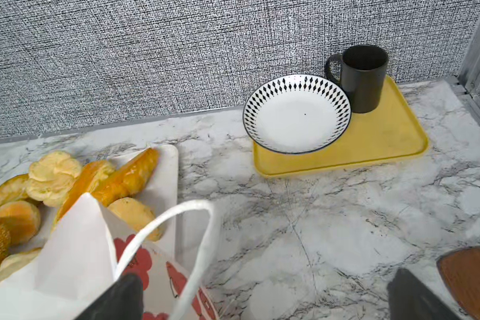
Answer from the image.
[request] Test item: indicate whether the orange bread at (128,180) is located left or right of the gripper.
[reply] Left for the orange bread at (128,180).
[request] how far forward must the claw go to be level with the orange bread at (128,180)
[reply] 321 millimeters along the approach axis.
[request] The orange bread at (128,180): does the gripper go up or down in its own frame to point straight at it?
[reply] You'd move down.
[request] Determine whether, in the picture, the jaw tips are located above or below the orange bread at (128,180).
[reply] In the picture, the jaw tips are below the orange bread at (128,180).
